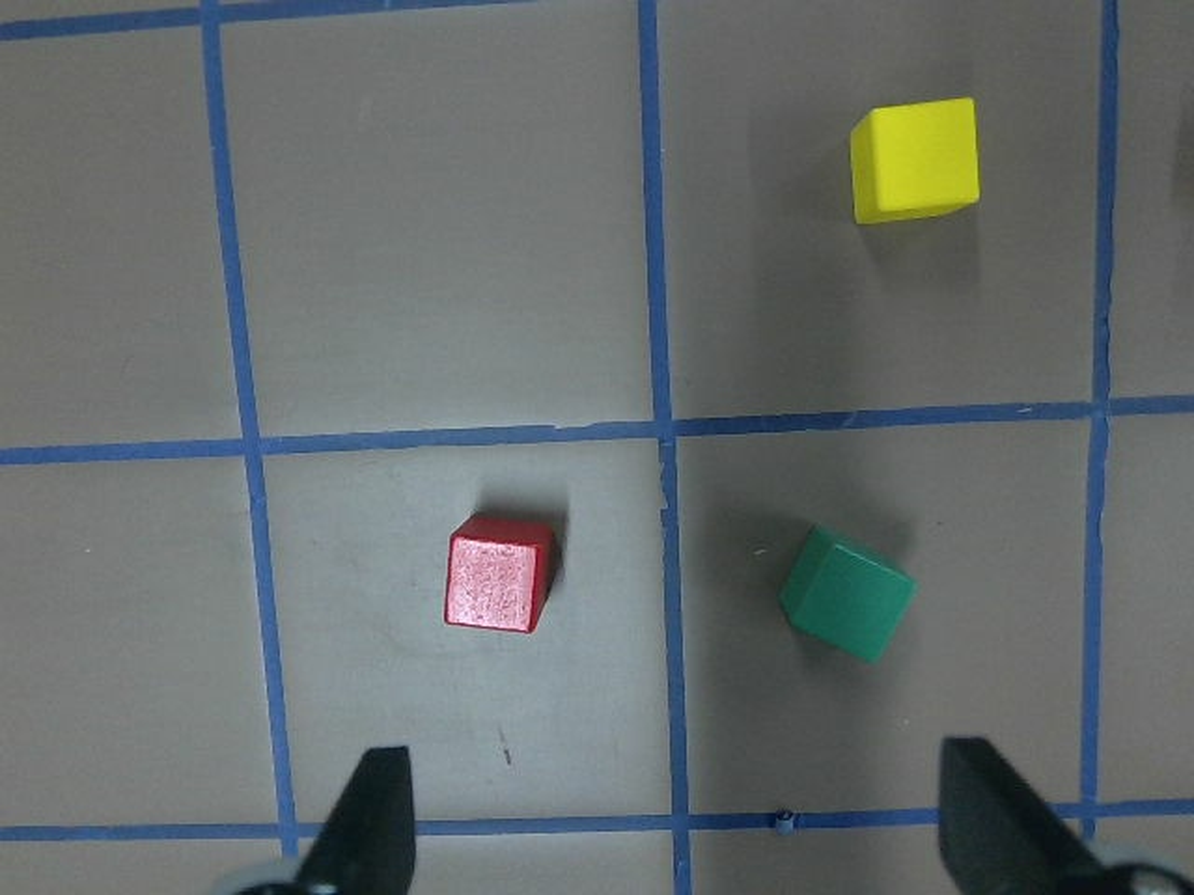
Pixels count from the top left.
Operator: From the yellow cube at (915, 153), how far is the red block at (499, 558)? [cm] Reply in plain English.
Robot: The red block at (499, 558) lies at a distance from the yellow cube at (915, 153) of about 29.2 cm.
